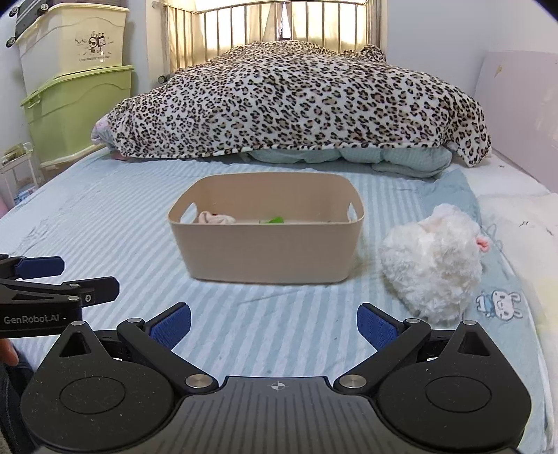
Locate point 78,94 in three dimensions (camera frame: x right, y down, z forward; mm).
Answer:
(-1016, -768, 870)

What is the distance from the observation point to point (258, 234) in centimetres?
34.1

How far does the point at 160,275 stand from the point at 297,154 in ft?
1.910

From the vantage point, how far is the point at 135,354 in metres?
0.070

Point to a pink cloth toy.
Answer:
[216,219]

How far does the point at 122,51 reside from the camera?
1.140 m

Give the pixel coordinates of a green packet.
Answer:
(273,220)

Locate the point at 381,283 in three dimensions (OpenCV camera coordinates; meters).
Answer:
(0.166, 0.061, 0.393)

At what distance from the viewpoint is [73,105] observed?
0.870 meters

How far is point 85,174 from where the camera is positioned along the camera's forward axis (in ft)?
2.778

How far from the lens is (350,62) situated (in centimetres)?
69.4

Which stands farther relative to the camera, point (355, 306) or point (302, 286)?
point (302, 286)

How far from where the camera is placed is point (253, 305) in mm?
370

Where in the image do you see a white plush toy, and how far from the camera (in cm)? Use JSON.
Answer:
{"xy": [432, 269], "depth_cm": 30.6}

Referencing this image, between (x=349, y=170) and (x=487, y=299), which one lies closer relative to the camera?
(x=487, y=299)

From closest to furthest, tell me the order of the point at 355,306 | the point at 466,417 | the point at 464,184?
the point at 466,417 < the point at 355,306 < the point at 464,184

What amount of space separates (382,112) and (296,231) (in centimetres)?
55.5

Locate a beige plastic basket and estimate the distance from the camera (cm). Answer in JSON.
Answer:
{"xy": [268, 251], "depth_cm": 36.0}

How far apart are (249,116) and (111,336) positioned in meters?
0.790

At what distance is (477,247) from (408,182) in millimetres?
499

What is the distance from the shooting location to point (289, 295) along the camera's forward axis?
38.6 cm
